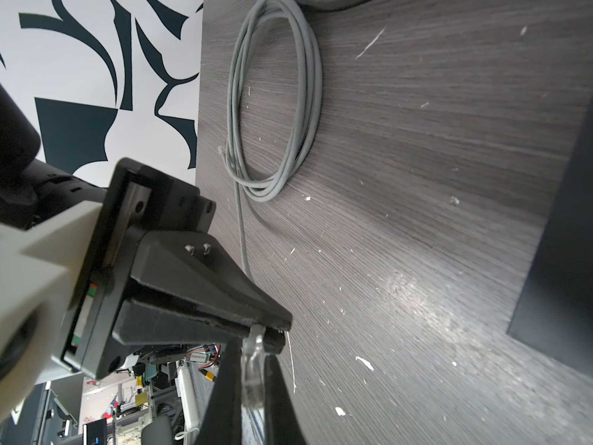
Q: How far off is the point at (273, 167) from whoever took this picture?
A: 28.5 cm.
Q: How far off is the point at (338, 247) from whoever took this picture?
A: 21.3 cm.
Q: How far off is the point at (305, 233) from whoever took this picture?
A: 24.6 cm.
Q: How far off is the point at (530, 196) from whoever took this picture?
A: 12.2 cm.
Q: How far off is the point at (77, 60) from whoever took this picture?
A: 41.8 cm.
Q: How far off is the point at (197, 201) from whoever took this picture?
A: 15.1 cm.
